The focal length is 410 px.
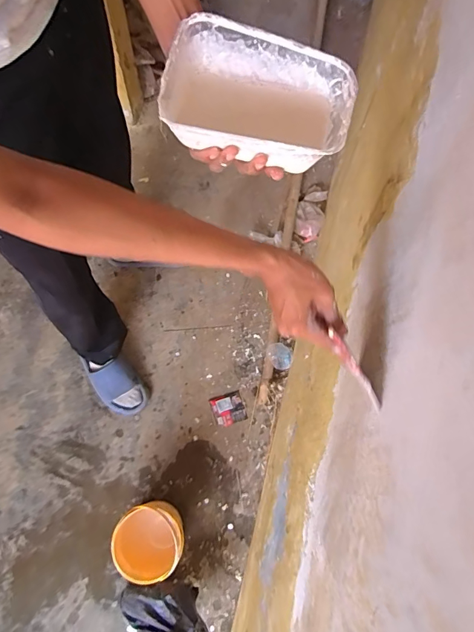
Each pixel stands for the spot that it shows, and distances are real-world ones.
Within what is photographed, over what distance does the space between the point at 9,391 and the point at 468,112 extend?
124.3 cm

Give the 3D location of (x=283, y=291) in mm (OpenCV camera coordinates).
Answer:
(52, -27, 452)

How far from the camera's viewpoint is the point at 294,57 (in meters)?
0.40

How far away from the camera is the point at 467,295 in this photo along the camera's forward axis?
1.103ft

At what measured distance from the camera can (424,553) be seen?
0.30m

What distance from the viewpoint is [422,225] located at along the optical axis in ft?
1.56

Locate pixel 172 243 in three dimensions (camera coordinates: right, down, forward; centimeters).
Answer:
(-6.5, -7.3, 41.0)

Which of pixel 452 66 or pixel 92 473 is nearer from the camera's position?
pixel 452 66

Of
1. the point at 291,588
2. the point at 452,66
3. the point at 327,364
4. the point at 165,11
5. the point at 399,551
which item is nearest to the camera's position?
the point at 399,551

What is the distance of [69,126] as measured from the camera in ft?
2.21

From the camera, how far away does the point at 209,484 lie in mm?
1127

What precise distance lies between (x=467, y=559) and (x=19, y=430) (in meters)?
1.21

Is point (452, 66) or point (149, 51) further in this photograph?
point (149, 51)

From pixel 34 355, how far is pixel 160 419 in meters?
0.43

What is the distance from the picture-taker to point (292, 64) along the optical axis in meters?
0.40

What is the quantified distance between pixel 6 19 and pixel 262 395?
101.7 cm

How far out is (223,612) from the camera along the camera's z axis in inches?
40.56

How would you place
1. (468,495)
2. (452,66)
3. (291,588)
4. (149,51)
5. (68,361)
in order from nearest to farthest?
(468,495), (452,66), (291,588), (68,361), (149,51)

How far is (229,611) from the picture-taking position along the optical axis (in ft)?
3.40

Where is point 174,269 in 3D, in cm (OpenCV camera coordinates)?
(-20.5, -15.3, 133.1)

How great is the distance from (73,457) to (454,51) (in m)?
1.21

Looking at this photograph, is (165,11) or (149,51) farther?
(149,51)

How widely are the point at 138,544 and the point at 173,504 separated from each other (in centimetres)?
16.3
